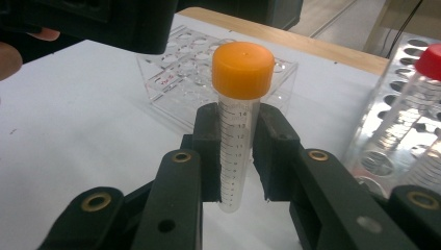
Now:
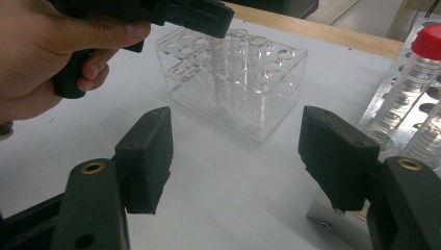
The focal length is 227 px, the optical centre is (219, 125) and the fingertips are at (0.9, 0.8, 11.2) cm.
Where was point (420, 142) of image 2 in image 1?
[425, 168]
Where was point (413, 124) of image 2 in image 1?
[412, 146]
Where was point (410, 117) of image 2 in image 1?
[408, 138]
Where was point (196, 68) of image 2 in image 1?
[179, 78]
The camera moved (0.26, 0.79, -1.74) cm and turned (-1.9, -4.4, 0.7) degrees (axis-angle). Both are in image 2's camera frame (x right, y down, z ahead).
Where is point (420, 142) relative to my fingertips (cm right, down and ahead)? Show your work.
In image 1: (425, 168)
Lens distortion: small
Without the rotation = (425, 168) rotated by (1.9, 4.4, -0.7) degrees = (458, 160)
Disparity in x = 458 − 420 = 38 px
Pixels from centre = 458 − 219 = 239 px
Depth = (focal length × move right − pixels from centre × move ahead) / disparity = (227 × 0.26 − 239 × (-1.74)) / 38 = (59.02 − (-415.86)) / 38 = 474.88 / 38 = 12.5 cm
Right of the camera = (x − centre x) × depth / focal length = (420 − 219) × 12.5 / 227 = 11.1 cm
Down from the camera = (y − centre y) × depth / focal length = (142 − 125) × 12.5 / 227 = 0.9 cm
Offset = (right, down, depth) − fingertips = (11.1, 0.9, 12.5) − (0.9, 0.8, 11.2) = (10.2, 0.1, 1.3) cm
Is that point where the fingertips would close? no
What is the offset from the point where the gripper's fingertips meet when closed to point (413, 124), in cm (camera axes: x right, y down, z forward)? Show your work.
In image 1: (412, 146)
Lens distortion: small
Without the rotation = (412, 146) rotated by (1.9, 4.4, -0.7) degrees = (444, 137)
Disparity in x = 444 − 413 = 31 px
Pixels from centre = 444 − 219 = 225 px
Depth = (focal length × move right − pixels from centre × move ahead) / disparity = (227 × 0.26 − 225 × (-1.74)) / 31 = (59.02 − (-391.5)) / 31 = 450.52 / 31 = 14.5 cm
Right of the camera = (x − centre x) × depth / focal length = (413 − 219) × 14.5 / 227 = 12.4 cm
Down from the camera = (y − centre y) × depth / focal length = (124 − 125) × 14.5 / 227 = -0.1 cm
Offset = (right, down, depth) − fingertips = (12.4, -0.1, 14.5) − (0.9, 0.8, 11.2) = (11.5, -0.9, 3.3) cm
Is that point where the fingertips would close? no
